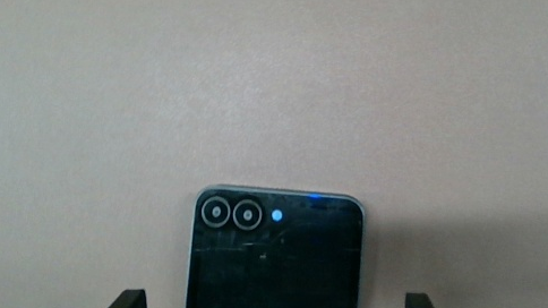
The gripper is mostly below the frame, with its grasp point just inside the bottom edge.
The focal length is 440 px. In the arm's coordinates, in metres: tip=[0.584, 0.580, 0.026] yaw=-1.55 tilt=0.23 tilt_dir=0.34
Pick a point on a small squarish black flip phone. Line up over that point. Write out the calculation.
Small squarish black flip phone: at (271, 300)
Going straight down, the gripper lands at: (285, 292)
Gap right in the picture ≈ -0.006 m
Gap up in the picture ≈ -0.004 m
Picture right, in the arm's axes = (cos(yaw), sin(yaw)) = (cos(-1.55), sin(-1.55)) = (0.021, -1.000)
Picture up, in the arm's axes = (-sin(yaw), cos(yaw)) = (1.000, 0.021)
Move = gap right × picture right + gap up × picture up = -0.006 × (0.021, -1.000) + (-0.004) × (1.000, 0.021) = (-0.004, 0.006) m
New position = tip + move = (0.584, 0.580) + (-0.004, 0.006) = (0.580, 0.586) m
Length of the move = √((-0.004)² + 0.006²) = 0.007 m
Lined up before the move (within 0.02 m)? 0.007 < 0.02, so yes
